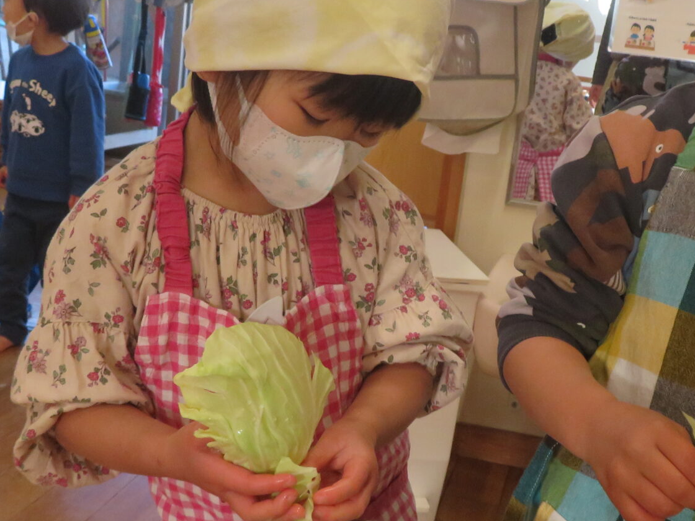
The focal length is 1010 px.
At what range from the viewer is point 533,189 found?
10.4 ft

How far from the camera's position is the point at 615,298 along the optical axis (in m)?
0.97

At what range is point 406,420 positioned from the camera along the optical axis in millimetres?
1125

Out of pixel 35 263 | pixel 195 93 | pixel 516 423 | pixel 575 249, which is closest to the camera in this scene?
pixel 575 249

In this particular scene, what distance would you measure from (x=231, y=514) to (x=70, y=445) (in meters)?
0.20

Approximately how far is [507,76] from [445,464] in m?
1.15

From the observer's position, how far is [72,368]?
3.37 feet

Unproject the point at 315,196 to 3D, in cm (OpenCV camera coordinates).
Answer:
(-3, -7, 111)

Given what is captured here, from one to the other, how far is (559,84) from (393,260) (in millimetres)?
1985

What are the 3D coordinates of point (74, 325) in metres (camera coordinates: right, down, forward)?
(-0.28, 0.07, 1.05)

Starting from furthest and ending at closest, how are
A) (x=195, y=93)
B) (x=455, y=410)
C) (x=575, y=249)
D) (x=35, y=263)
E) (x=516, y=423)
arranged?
1. (x=35, y=263)
2. (x=516, y=423)
3. (x=455, y=410)
4. (x=195, y=93)
5. (x=575, y=249)

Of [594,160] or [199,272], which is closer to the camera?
[594,160]

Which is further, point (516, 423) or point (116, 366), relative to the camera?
point (516, 423)

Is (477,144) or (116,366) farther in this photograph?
(477,144)

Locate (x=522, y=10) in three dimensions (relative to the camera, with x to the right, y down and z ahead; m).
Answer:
(0.50, -0.72, 2.90)

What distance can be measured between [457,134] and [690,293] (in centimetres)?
220

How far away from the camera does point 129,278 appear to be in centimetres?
110

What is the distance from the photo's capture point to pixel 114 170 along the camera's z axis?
1150 millimetres

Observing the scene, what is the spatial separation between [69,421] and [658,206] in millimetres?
619

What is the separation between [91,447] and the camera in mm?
1021

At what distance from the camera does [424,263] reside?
4.07ft

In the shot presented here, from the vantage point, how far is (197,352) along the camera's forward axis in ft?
3.54

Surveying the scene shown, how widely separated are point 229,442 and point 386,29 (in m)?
0.42
